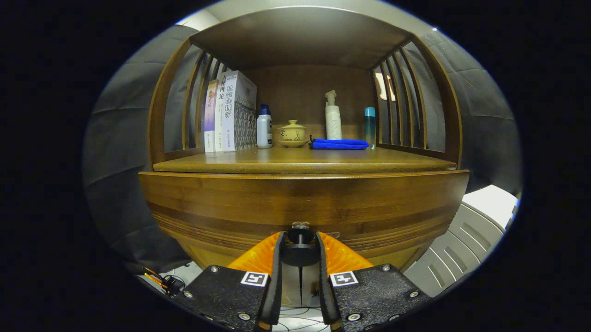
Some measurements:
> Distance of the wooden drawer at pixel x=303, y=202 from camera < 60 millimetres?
no
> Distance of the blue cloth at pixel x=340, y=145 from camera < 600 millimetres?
yes
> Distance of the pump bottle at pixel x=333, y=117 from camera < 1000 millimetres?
yes
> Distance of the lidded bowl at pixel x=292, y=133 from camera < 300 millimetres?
no
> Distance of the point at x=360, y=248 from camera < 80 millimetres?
no
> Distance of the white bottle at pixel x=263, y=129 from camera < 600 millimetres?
yes
